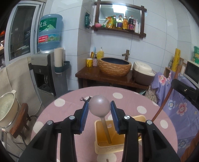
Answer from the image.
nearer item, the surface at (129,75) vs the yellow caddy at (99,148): yellow caddy at (99,148)
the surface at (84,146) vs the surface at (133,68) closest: surface at (84,146)
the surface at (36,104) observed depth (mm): 727
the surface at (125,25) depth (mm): 735
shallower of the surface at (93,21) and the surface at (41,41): surface at (41,41)
